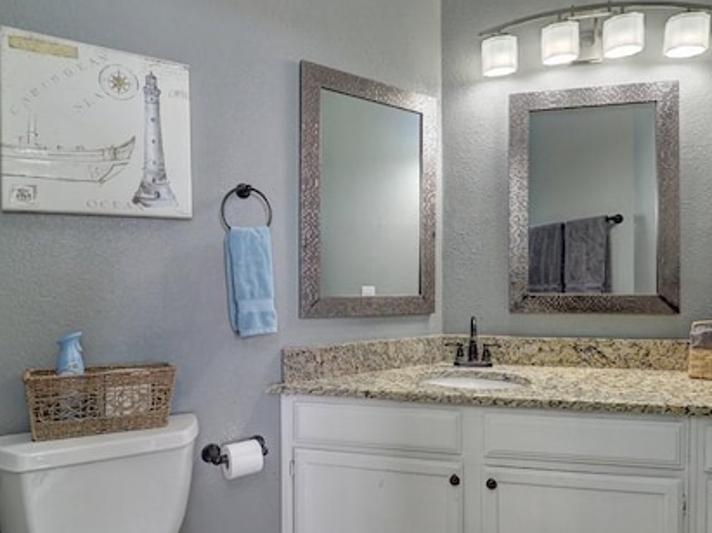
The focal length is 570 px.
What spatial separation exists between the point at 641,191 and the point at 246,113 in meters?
1.53

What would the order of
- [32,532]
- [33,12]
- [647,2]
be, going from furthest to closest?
[647,2]
[33,12]
[32,532]

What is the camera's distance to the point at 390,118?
2279 millimetres

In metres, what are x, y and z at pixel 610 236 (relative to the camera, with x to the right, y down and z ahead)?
(1.00, -0.12, 2.28)

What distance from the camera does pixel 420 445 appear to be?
70.4 inches

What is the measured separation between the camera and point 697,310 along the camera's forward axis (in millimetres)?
2195

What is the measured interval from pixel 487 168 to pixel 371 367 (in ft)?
3.19

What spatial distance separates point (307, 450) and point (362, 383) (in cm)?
29

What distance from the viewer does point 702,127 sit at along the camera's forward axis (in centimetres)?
222

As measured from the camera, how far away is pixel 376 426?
182cm

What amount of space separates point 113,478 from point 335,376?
2.82ft

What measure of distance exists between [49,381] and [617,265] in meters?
2.01

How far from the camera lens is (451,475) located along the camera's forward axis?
5.80 feet

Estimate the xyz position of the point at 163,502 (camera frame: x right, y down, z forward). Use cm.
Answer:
(-49, 60, 142)

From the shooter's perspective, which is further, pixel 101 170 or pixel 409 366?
pixel 409 366

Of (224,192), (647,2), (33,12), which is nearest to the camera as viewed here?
(33,12)

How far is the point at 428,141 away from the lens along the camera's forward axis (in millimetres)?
2390

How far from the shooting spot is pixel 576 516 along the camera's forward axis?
5.52 feet

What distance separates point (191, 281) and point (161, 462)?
56 centimetres

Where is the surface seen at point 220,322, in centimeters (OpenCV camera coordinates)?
(-43, 18, 181)

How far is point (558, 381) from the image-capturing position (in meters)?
1.97

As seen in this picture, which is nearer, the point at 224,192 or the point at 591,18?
the point at 224,192

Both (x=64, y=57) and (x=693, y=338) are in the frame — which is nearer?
(x=64, y=57)
